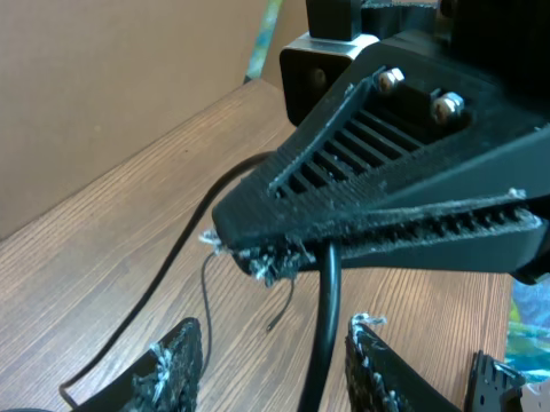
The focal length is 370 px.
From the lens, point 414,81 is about 0.098 m away.
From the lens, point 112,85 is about 0.592 m away.
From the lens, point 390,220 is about 0.082 m away.
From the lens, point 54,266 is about 0.564 m away.
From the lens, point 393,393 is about 0.061 m away.
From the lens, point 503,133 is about 0.077 m away.
